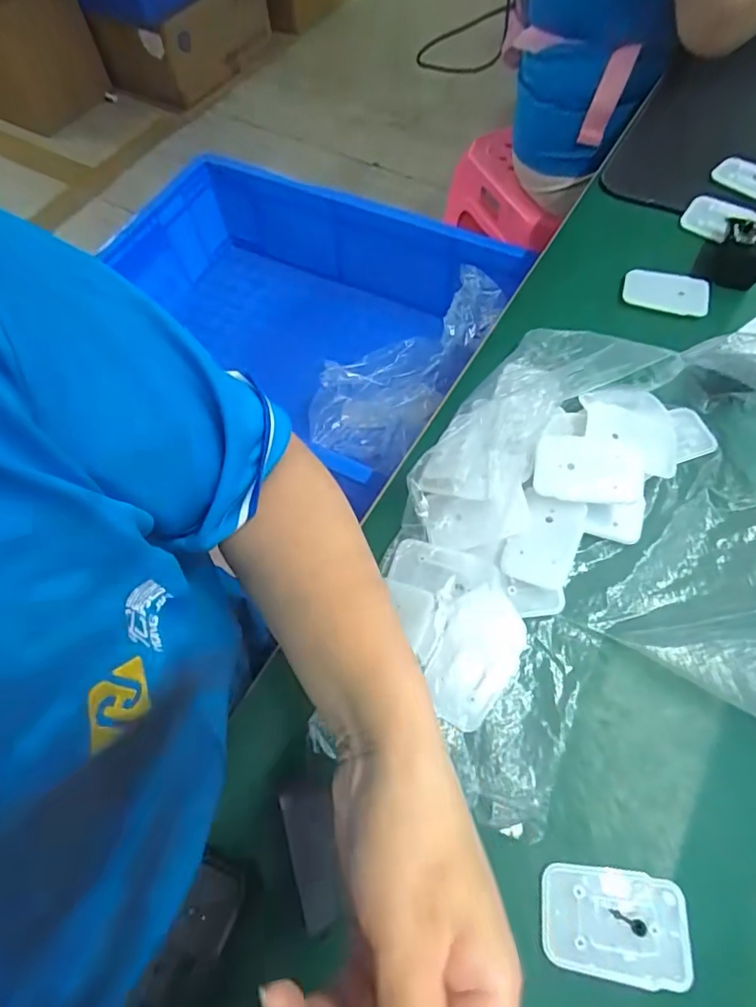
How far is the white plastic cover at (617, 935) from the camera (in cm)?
25.7
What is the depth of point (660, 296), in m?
0.443
